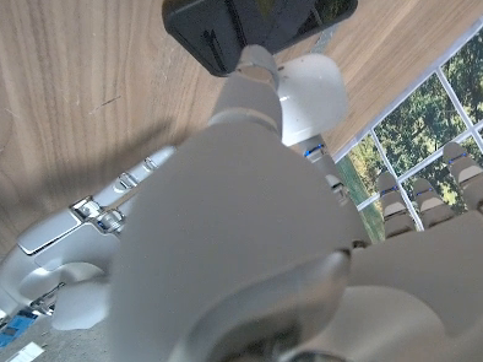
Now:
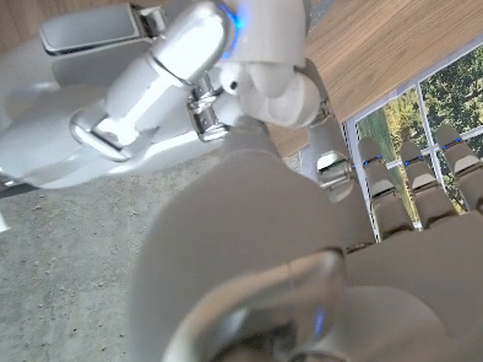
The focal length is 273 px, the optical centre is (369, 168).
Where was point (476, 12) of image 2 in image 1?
[402, 72]
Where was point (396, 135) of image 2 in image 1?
[365, 176]
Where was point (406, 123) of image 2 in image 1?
[370, 164]
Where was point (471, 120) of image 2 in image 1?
[422, 152]
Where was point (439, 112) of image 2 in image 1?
[395, 150]
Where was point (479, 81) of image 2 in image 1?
[420, 120]
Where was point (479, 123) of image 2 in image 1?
[429, 153]
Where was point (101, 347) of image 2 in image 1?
out of view
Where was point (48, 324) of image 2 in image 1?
out of view
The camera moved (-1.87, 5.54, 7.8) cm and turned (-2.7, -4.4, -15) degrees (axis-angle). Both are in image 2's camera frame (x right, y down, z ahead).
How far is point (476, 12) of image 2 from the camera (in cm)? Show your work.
Same point in image 1: (402, 72)
Lens distortion: small, but non-square pixels can throw off triangulation
Depth ~ 40.7 cm
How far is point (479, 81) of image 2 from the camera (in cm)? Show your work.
Same point in image 1: (420, 120)
Lens distortion: small, but non-square pixels can throw off triangulation
Depth ~ 46.6 cm
